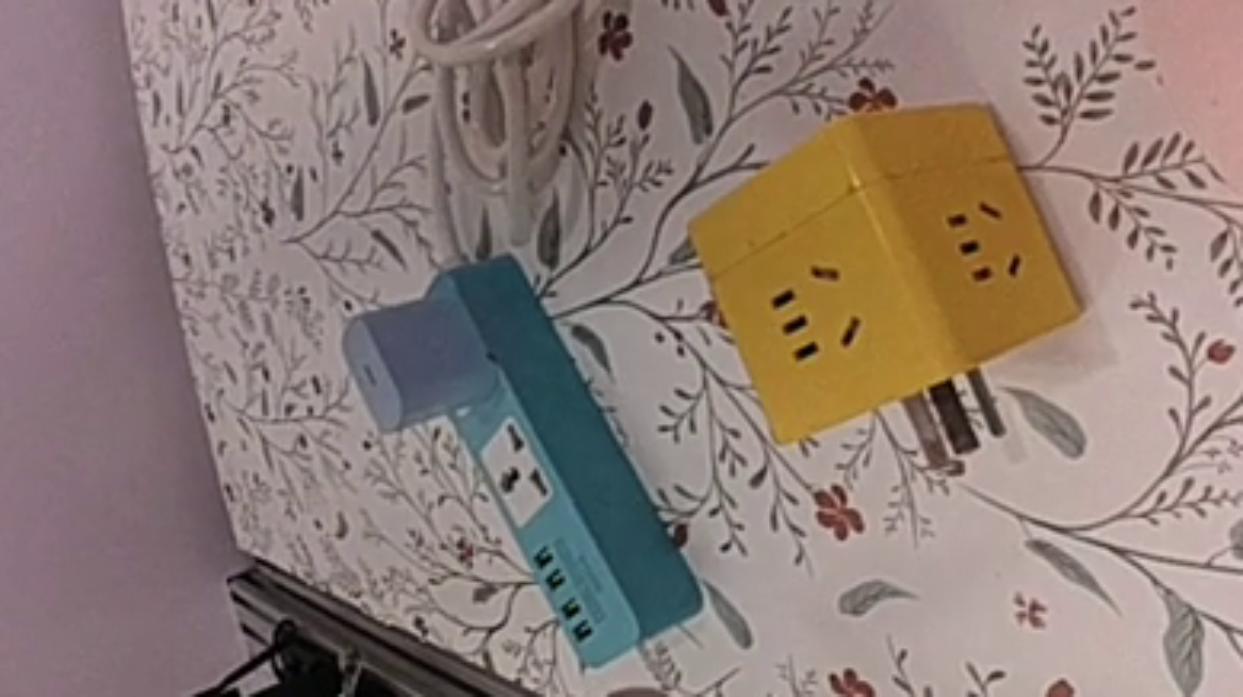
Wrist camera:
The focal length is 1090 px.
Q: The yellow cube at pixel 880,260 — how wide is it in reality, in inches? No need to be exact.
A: 3 inches
